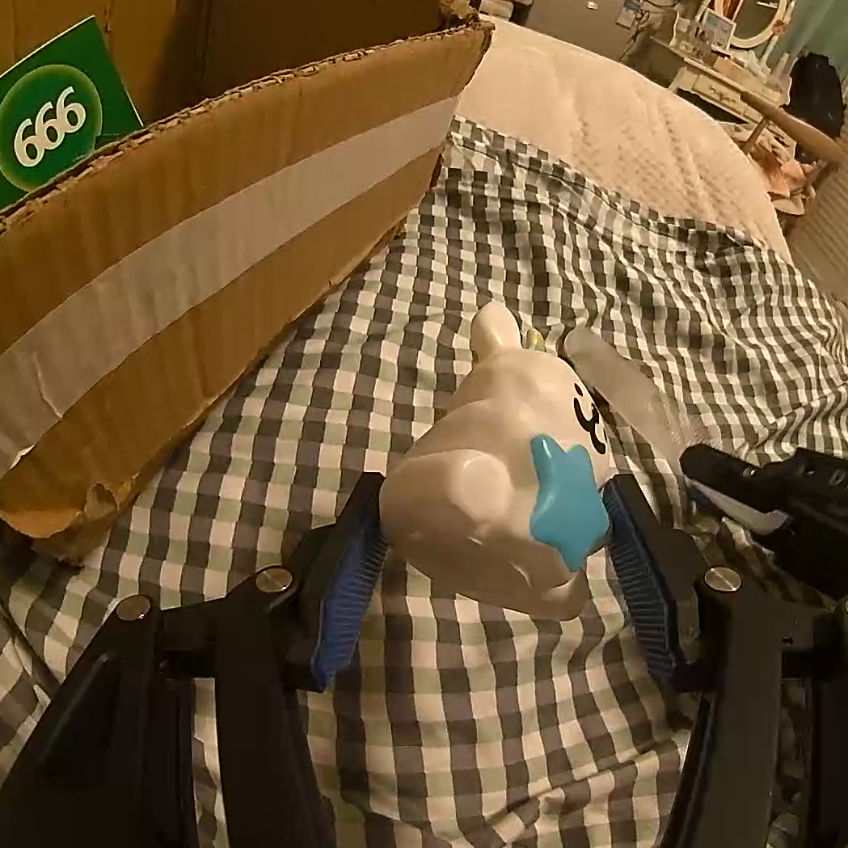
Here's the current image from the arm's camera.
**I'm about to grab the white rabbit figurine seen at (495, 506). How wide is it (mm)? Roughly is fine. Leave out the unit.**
42

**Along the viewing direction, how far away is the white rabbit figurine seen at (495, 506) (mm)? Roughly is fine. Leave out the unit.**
88

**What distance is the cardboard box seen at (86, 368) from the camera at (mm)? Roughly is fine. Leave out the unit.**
84

